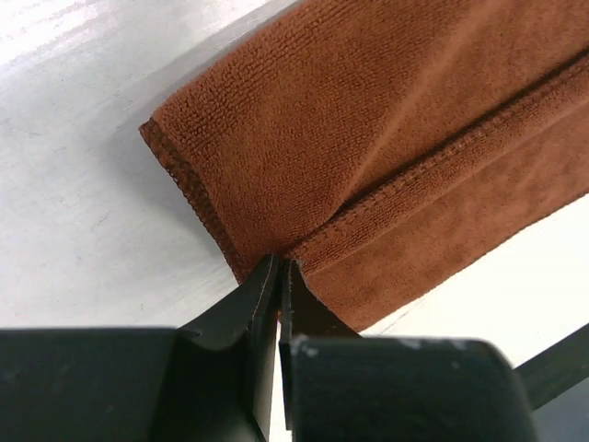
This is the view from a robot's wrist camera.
Input: Where along the depth axis is the point at (314, 415), counting from the camera? I need it in mm. Format: JSON
Output: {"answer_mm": 29}
Input: Depth-wise, the point at (139, 231) or the point at (476, 272): which comes first? Format: JSON
Output: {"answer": "point at (139, 231)"}
Input: In terms of distance to the camera, which is greater: the point at (52, 308) or the point at (98, 156)? Format: JSON
Output: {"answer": "point at (52, 308)"}
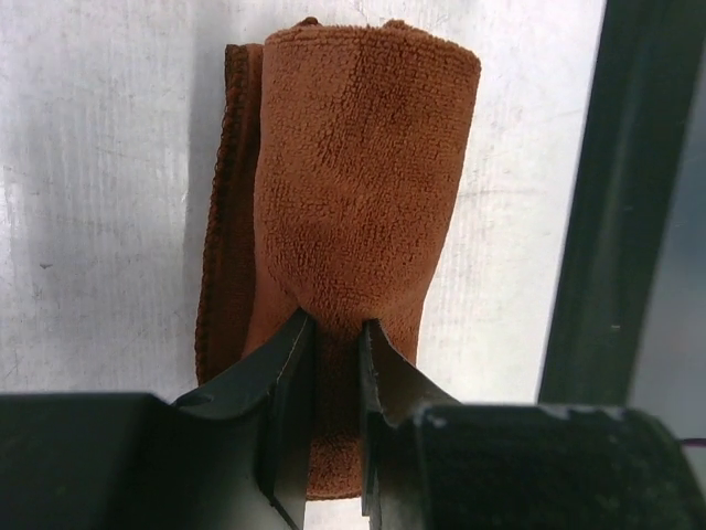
Input: Where along the depth axis is the point at (269, 93), counting from the camera? I need it in mm. Format: JSON
Output: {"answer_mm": 124}
Input: Depth-wise, the point at (22, 294) or the point at (702, 428): which comes first? Format: JSON
Output: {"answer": "point at (22, 294)"}
Input: In terms of distance to the camera, which is greater: the point at (502, 98) or the point at (418, 223)? Format: JSON
Output: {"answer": "point at (502, 98)"}
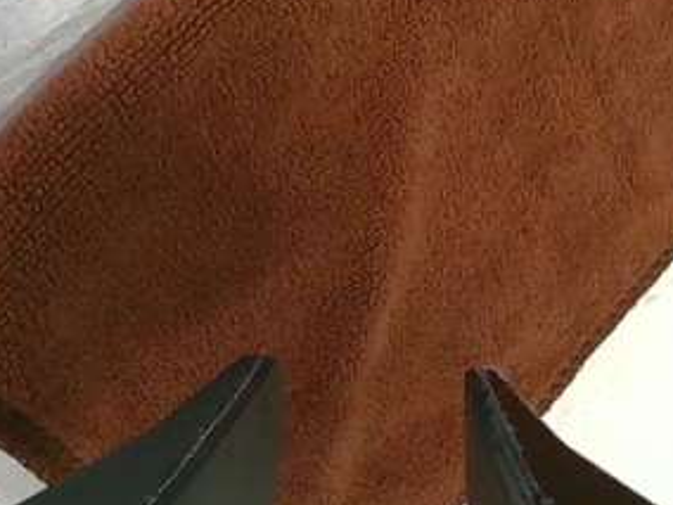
Input: Where along the depth axis is the point at (505, 55), counting from the camera? I need it in mm. Format: JSON
Output: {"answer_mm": 189}
Input: Depth-wise, the point at (453, 482) or the point at (67, 152): which comes first? Format: JSON
Output: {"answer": "point at (67, 152)"}
Input: In terms of distance to the camera, which is greater: the point at (591, 193) or the point at (150, 96)? Format: JSON
Output: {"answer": "point at (591, 193)"}
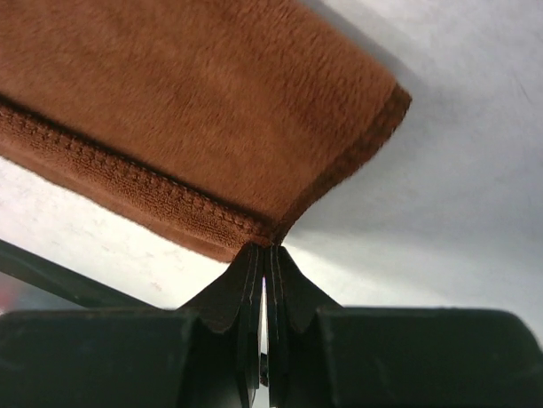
Input: Where along the depth axis is the point at (278, 200), counting from the camera? I need it in mm. Format: JSON
Output: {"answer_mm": 135}
Input: Depth-wise, the point at (61, 156) or the point at (35, 196): which comes first? Format: JSON
Output: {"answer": "point at (61, 156)"}
Input: In terms of distance to the camera, which is greater: the point at (539, 221) or the point at (69, 207)? Format: JSON
Output: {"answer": "point at (69, 207)"}
